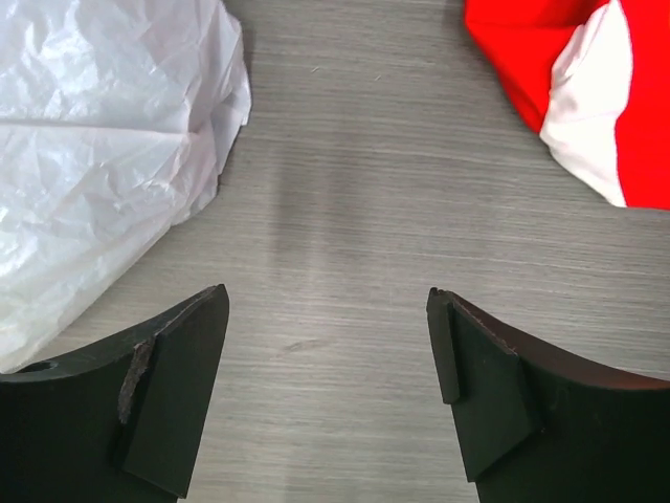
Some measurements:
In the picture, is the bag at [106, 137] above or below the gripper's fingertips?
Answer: Above.
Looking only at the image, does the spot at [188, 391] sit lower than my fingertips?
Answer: Yes.
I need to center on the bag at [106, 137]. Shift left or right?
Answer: Left.
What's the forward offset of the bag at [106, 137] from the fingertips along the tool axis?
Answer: About 2.8 in.
